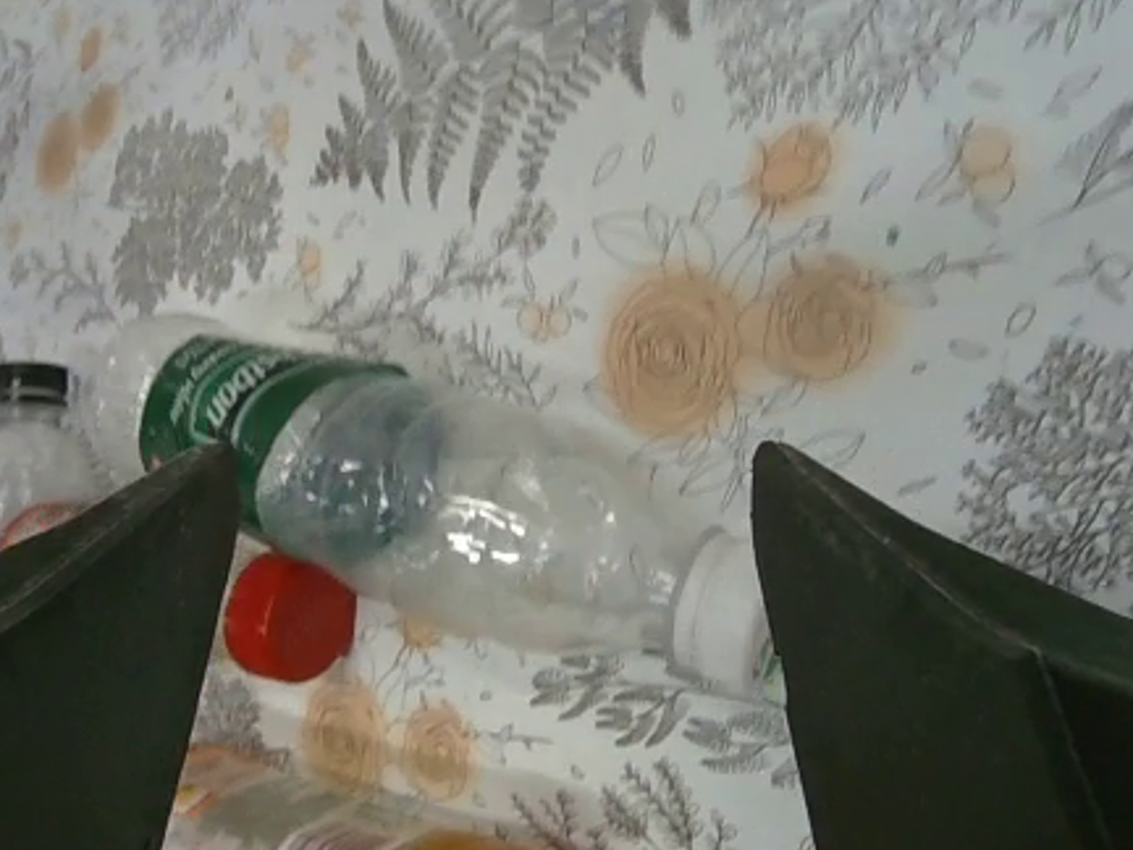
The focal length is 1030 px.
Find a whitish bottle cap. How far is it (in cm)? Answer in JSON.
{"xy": [719, 625], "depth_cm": 21.4}
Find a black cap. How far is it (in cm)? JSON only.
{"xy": [19, 381], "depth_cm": 43.2}
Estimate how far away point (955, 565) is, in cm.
9.6
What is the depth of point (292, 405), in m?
0.270
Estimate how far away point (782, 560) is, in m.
0.131
